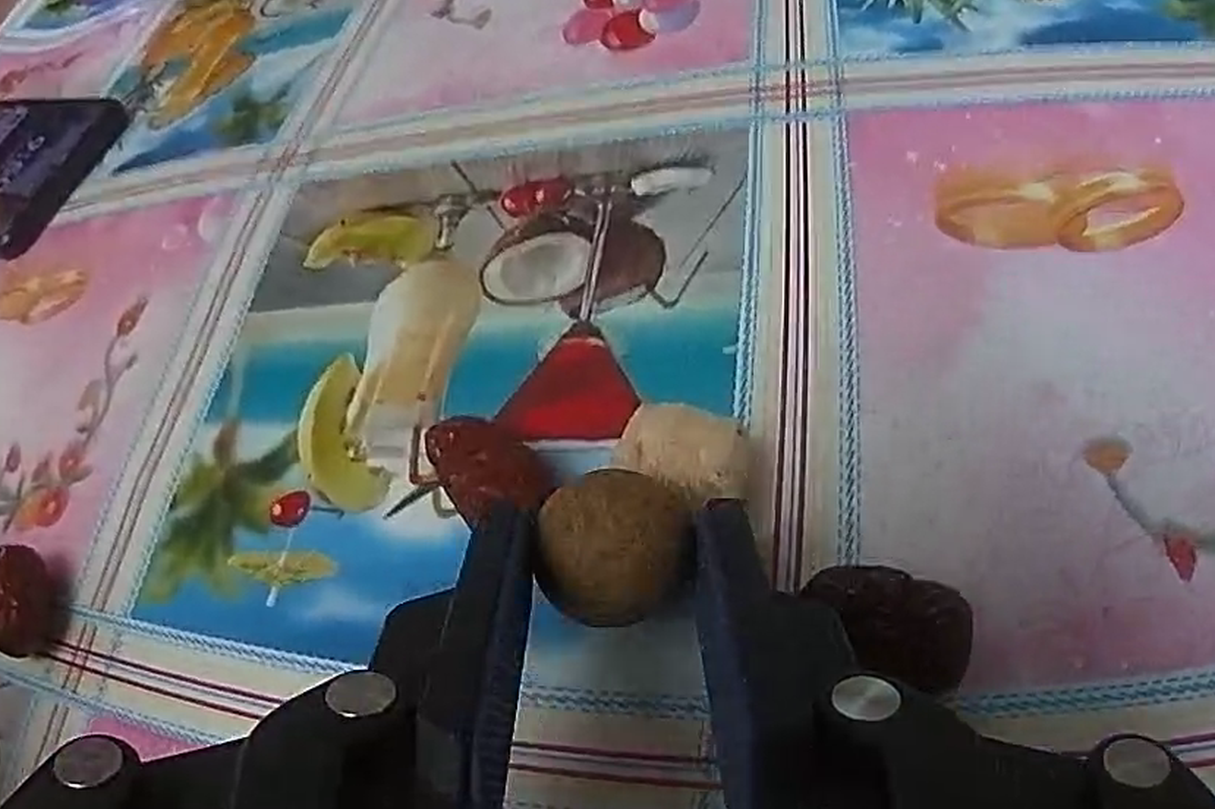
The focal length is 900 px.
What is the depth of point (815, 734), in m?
0.08
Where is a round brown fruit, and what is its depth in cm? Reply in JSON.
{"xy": [617, 542], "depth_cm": 11.7}
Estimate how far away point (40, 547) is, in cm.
18.4
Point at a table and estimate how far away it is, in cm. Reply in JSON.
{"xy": [1123, 342], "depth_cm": 14.3}
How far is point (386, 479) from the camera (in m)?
0.17
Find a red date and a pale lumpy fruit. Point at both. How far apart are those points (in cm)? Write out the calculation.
Red date: at (485, 469), depth ≈ 15.0 cm
Pale lumpy fruit: at (686, 452), depth ≈ 13.8 cm
Gap in the image plane ≈ 3.3 cm
Depth gap = 15.0 − 13.8 = 1.2 cm
Straight-line distance = √(gap in the image plane² + depth gap²) = √(3.3² + 1.2²) = 3.5 cm
